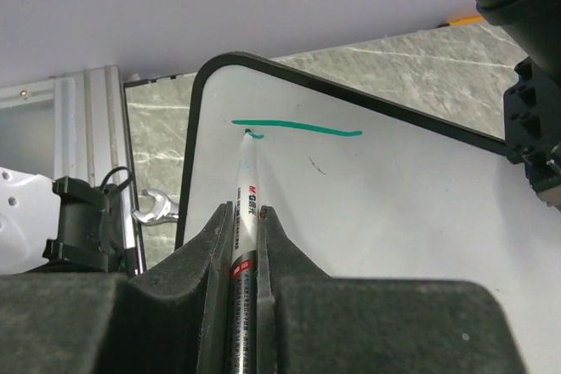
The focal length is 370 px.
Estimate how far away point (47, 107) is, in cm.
50.2
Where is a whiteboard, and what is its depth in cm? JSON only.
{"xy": [402, 204], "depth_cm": 17.3}
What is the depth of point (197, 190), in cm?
20.8
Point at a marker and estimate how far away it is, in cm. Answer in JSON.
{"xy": [241, 295], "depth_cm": 9.9}
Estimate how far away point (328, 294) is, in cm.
3.4
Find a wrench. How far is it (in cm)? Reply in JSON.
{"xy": [161, 214], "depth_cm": 42.7}
